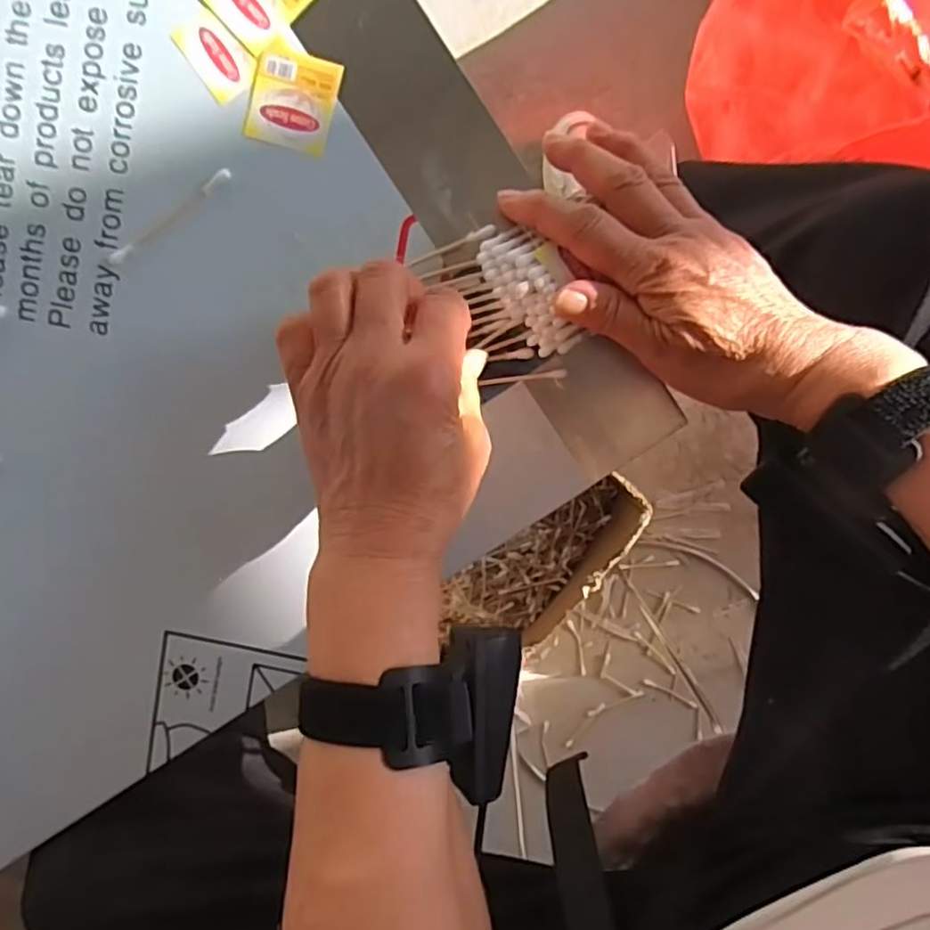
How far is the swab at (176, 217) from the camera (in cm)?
32.5
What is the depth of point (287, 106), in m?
0.317
